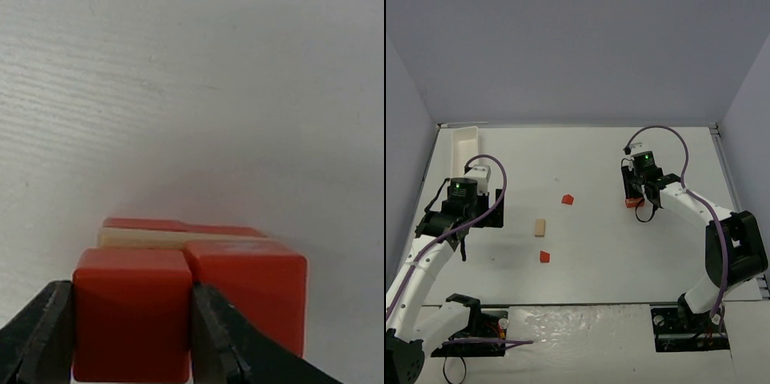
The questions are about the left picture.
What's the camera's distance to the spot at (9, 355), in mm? It's about 91 mm away.
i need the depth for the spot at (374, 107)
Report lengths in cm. Close to 23.1 cm.
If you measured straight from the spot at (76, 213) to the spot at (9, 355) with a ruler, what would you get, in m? About 0.131 m apart.
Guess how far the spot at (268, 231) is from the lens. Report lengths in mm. The depth is 230 mm.
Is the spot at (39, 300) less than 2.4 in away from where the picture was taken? nope
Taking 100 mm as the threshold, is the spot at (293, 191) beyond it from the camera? yep
